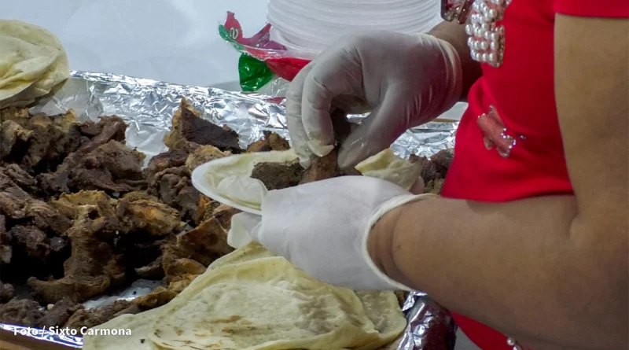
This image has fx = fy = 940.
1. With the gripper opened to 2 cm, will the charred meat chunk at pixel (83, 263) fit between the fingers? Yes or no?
No
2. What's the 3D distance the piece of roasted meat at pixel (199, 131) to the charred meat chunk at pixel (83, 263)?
About 21.4 cm, straight-line.
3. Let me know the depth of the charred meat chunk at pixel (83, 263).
Estimated at 74.5 cm.
